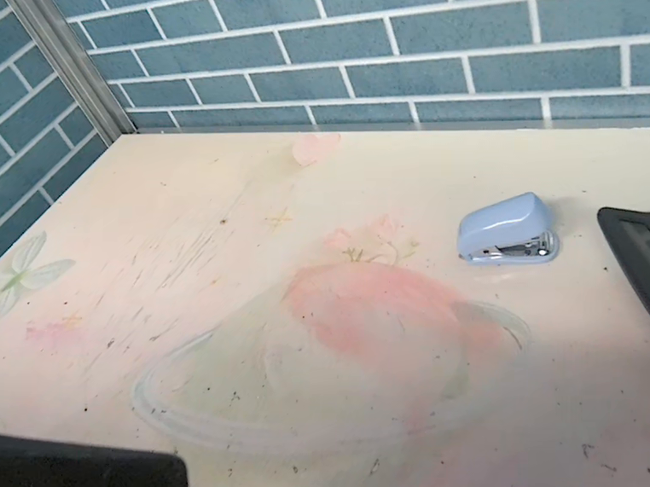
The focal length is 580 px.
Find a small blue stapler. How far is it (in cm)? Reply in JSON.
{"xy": [504, 234], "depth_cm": 36.3}
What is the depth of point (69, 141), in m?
0.741
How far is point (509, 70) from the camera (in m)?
0.491
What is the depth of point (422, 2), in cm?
48.9
